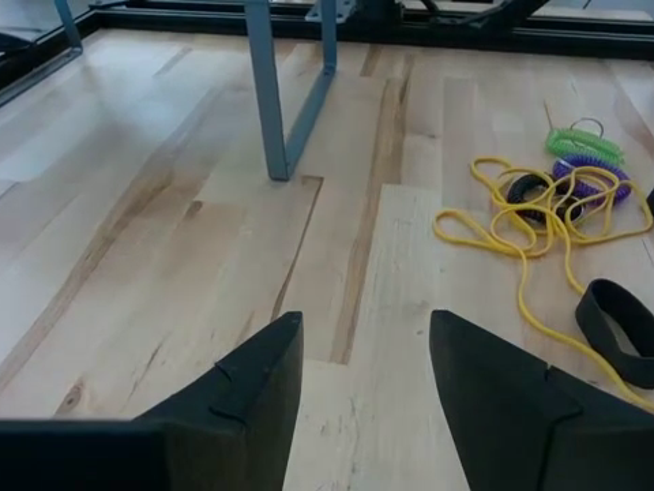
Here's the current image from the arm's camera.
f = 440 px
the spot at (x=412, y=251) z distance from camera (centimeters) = 28.0
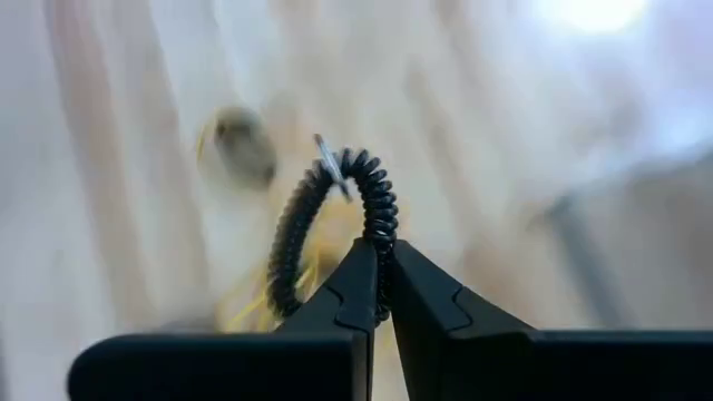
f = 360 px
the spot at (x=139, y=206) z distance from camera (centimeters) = 27.0
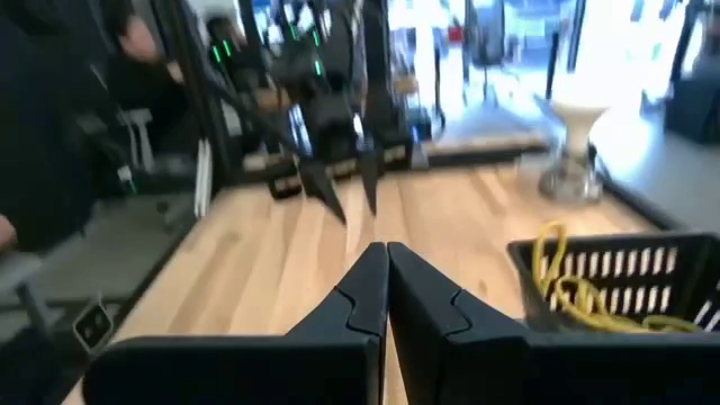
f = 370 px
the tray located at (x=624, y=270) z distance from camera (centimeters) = 39.6
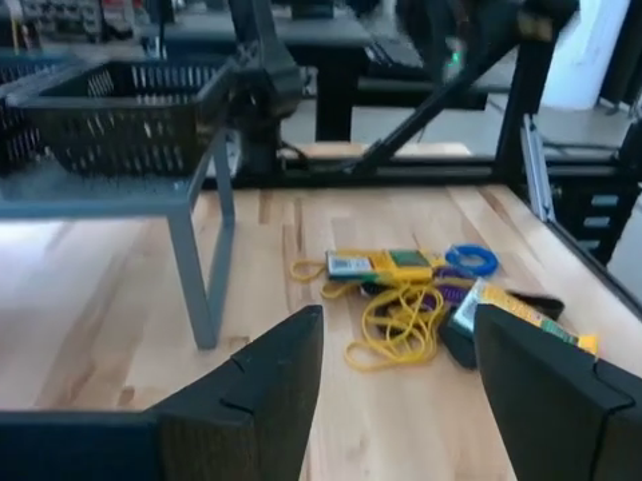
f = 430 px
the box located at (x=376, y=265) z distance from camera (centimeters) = 40.9
